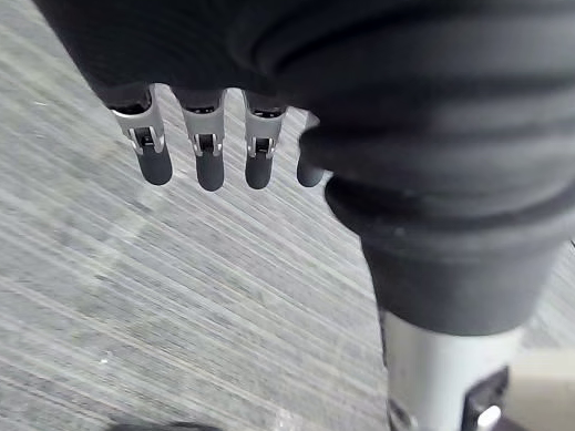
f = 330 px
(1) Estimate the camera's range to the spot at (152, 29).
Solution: Depth: 7.6 cm.
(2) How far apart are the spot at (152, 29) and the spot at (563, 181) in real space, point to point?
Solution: Roughly 8.8 cm in a straight line.
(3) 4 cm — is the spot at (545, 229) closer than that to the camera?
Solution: No
